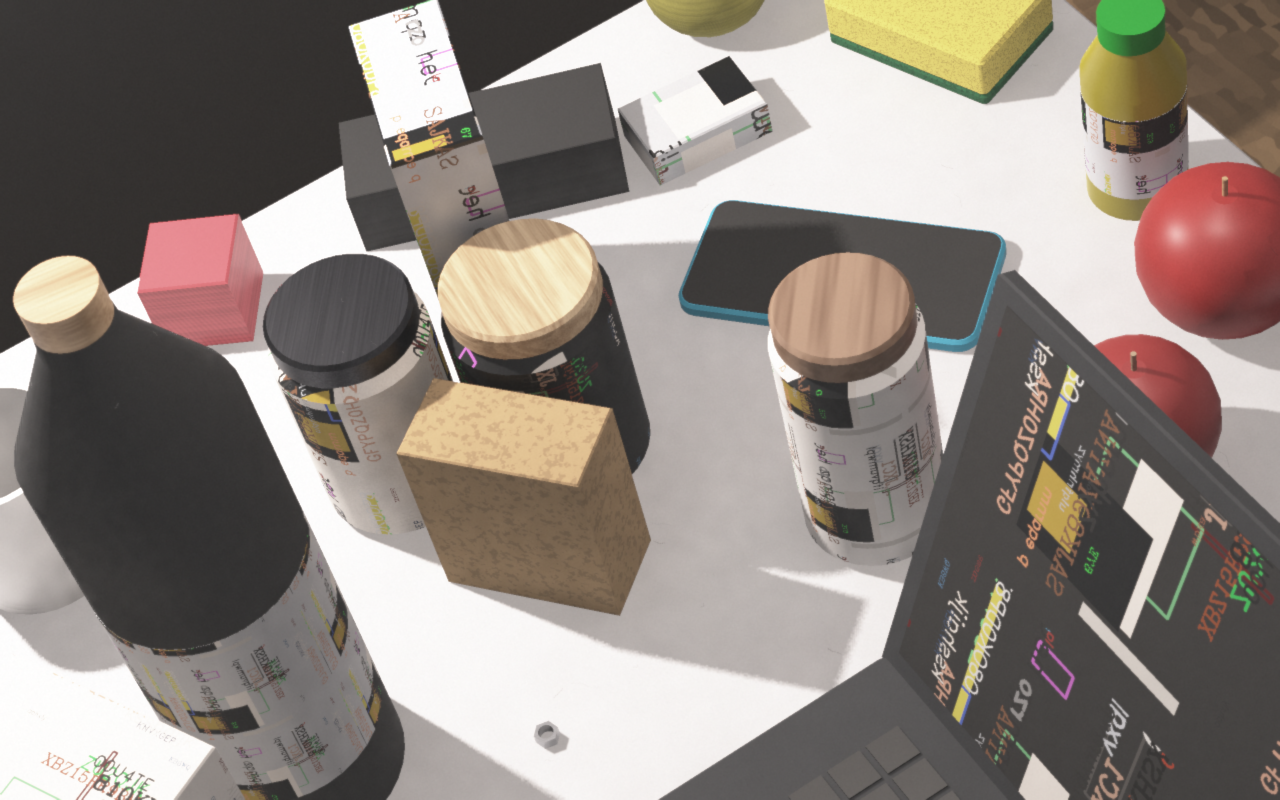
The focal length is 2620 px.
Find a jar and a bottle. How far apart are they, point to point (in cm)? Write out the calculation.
Jar: at (541, 322), depth ≈ 109.8 cm
Bottle: at (1132, 107), depth ≈ 117.7 cm
Offset across the image ≈ 28.0 cm
Depth offset = 117.7 - 109.8 = 7.9 cm
Total distance = sqrt(offset across the image^2 + depth offset^2) = sqrt(28.0^2 + 7.9^2) = 29.1 cm
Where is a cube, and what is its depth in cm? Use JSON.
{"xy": [202, 279], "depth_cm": 125.5}
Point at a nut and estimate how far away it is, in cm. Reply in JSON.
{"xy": [544, 729], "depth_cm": 111.4}
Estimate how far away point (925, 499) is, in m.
1.110
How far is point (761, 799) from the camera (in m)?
1.063
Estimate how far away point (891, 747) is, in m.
1.066
